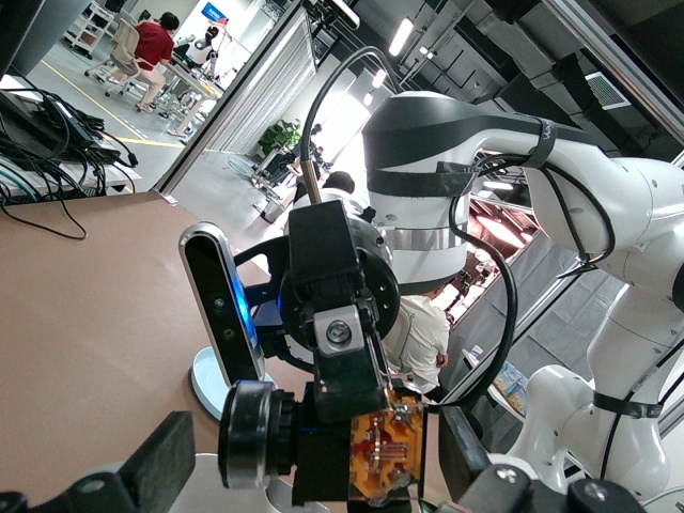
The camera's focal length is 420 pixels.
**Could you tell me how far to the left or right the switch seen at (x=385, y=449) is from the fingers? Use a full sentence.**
Centering the tool tip on the switch seen at (x=385, y=449) calls for a sideways translation of 2.6 centimeters to the right.

